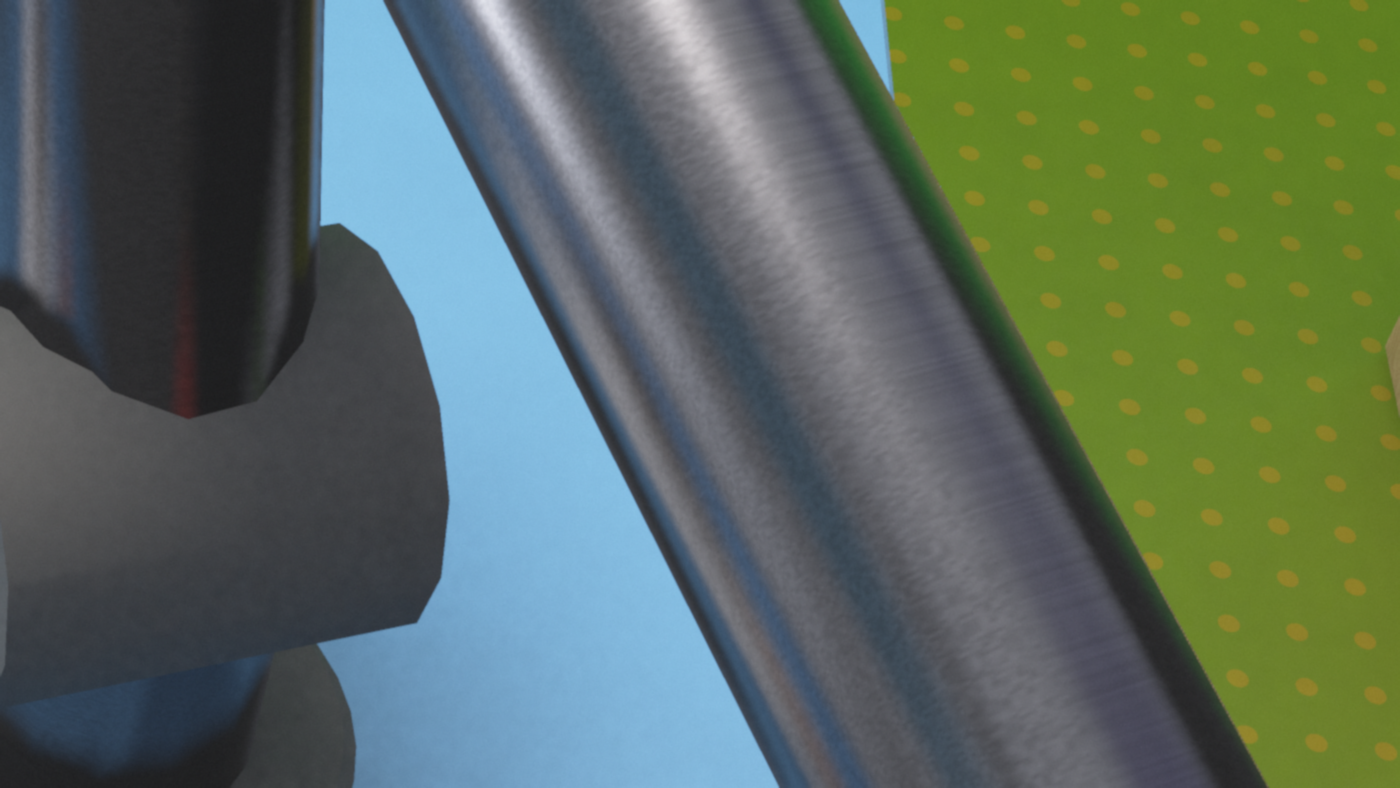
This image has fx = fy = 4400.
The difference in camera distance, the spot at pixel (402, 223) minus the spot at pixel (135, 618), is 316 millimetres.
The camera's distance to the spot at pixel (266, 605) comes out to 1046 millimetres.
The z-distance from the camera to the spot at pixel (237, 649) is 1059 millimetres.
Along the camera's viewing axis, the spot at pixel (158, 359) is 1017 millimetres out.
The image puts the spot at pixel (66, 318) at a depth of 1016 millimetres.
Judging by eye, the spot at pixel (234, 332) is 1021 millimetres from the camera.
The distance separating the spot at pixel (237, 649) and the spot at pixel (66, 318) is roughly 97 millimetres.
